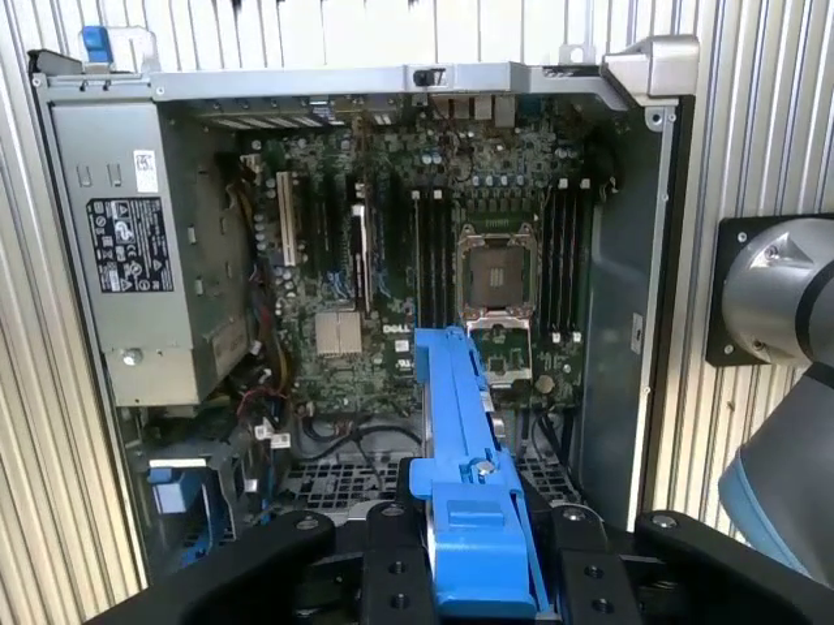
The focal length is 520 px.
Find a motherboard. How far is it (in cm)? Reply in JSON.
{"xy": [438, 211], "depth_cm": 48.5}
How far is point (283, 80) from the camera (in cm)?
31.8
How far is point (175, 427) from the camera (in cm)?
44.4
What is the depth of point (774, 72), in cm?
48.2
